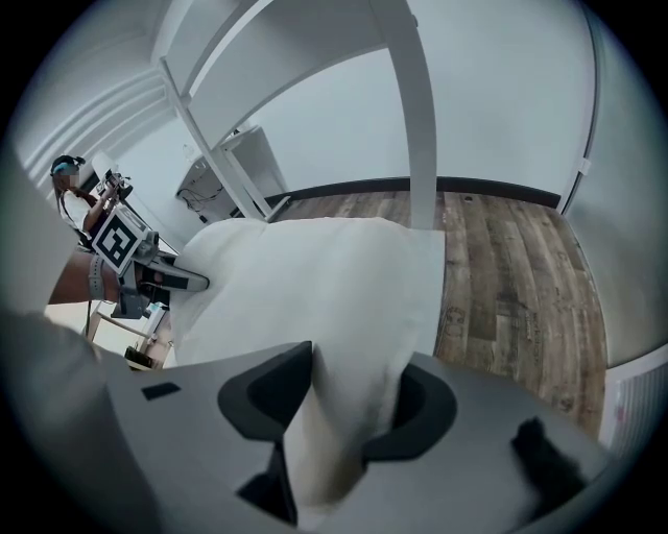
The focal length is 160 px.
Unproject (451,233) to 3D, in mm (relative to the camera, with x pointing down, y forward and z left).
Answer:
(-160, 668, -567)

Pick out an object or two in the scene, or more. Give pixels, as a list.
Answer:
- cushion (323, 302)

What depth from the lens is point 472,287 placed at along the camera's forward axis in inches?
19.24

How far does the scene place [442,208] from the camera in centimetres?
79.1

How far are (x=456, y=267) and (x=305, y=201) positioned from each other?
1357mm

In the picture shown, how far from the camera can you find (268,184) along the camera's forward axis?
153.6 centimetres

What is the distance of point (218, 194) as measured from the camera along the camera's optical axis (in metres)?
1.542

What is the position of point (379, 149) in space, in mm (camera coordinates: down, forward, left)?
(-755, 870, -280)

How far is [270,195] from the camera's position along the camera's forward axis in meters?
1.673

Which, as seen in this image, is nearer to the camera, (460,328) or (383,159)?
(460,328)

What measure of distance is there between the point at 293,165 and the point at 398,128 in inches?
35.47

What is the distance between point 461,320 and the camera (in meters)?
0.442

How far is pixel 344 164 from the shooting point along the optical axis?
105.5cm

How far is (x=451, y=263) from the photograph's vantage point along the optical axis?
0.579 metres

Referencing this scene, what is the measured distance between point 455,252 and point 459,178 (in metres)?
0.565

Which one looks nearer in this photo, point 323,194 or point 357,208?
point 357,208

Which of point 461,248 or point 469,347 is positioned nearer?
point 469,347

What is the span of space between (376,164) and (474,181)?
65.3 centimetres
